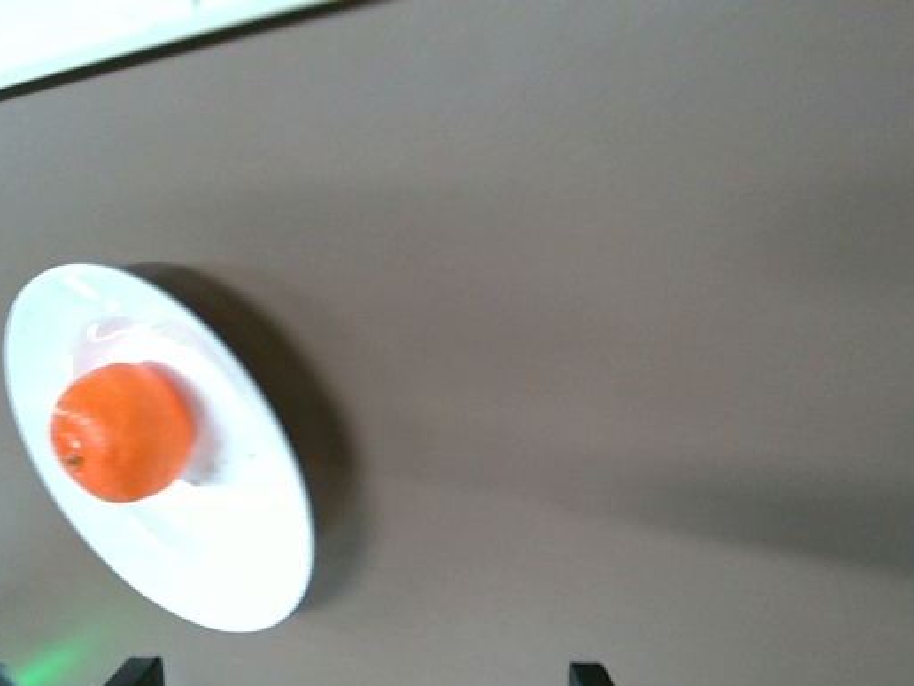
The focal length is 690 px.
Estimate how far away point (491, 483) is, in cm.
29.2
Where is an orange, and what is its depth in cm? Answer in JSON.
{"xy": [123, 433], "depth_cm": 32.9}
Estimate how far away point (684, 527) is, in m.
0.257
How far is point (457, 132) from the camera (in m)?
0.234
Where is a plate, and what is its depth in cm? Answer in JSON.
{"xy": [218, 548], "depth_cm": 38.9}
